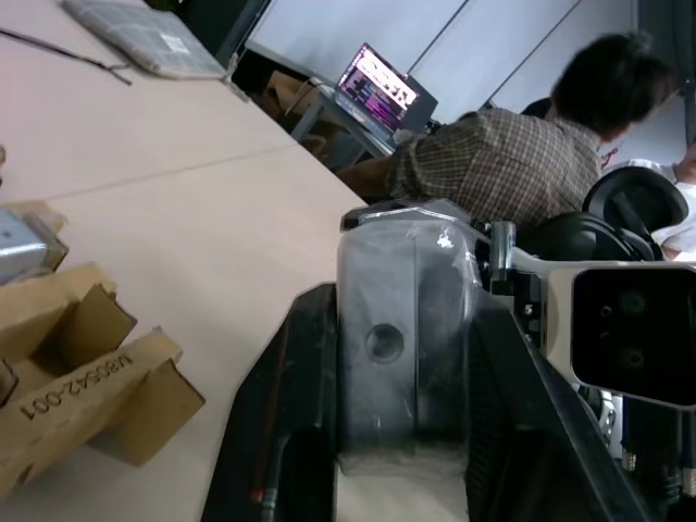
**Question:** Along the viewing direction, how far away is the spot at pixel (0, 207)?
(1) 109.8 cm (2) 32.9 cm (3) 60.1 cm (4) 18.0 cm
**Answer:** (4)

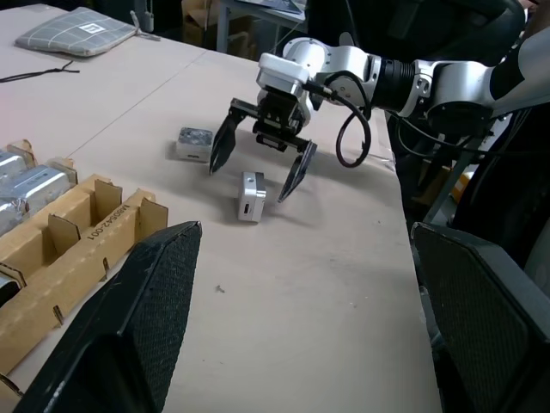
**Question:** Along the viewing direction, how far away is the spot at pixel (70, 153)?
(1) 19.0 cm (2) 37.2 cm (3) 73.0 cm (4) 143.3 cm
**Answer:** (2)

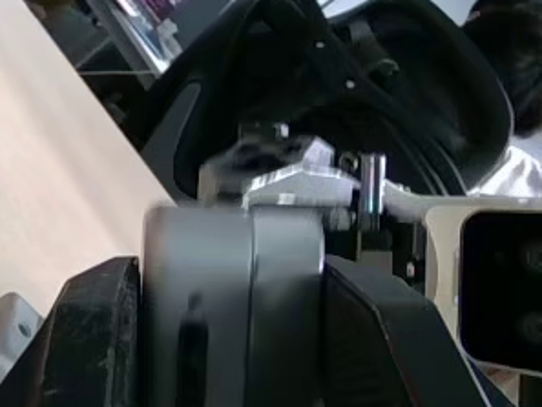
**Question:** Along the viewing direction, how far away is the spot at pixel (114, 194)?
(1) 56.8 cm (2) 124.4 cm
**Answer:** (1)

